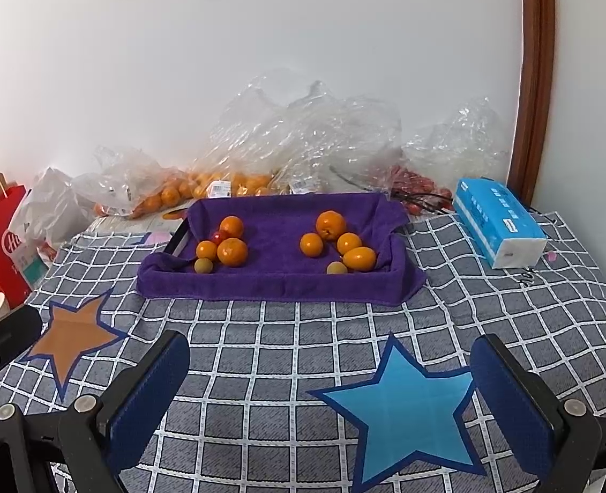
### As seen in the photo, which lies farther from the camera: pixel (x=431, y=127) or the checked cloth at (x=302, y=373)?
It would be pixel (x=431, y=127).

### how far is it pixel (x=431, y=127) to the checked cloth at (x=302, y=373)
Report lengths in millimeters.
I get 550 millimeters.

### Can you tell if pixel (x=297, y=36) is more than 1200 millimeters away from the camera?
No.

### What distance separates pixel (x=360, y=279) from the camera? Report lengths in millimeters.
374 millimeters or so.

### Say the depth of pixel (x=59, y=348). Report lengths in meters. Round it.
About 0.34 meters.

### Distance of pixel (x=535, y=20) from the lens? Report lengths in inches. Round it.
Around 16 inches.

